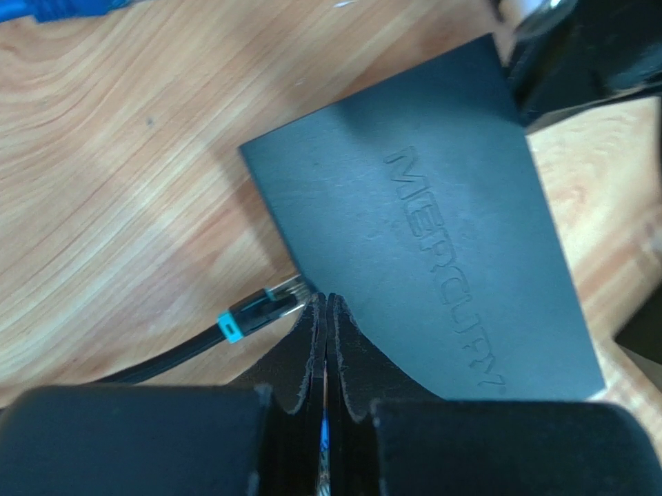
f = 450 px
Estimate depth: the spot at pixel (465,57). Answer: Roughly 158 millimetres
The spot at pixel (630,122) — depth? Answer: Roughly 208 millimetres
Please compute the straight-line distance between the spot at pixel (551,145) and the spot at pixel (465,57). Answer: Roughly 69 millimetres
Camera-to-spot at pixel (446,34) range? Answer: Roughly 181 millimetres
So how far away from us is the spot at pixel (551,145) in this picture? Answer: Roughly 200 millimetres
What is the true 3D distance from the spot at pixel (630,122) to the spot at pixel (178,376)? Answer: Roughly 231 millimetres
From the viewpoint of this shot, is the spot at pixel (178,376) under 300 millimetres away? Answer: Yes
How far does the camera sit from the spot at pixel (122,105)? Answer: Roughly 158 millimetres
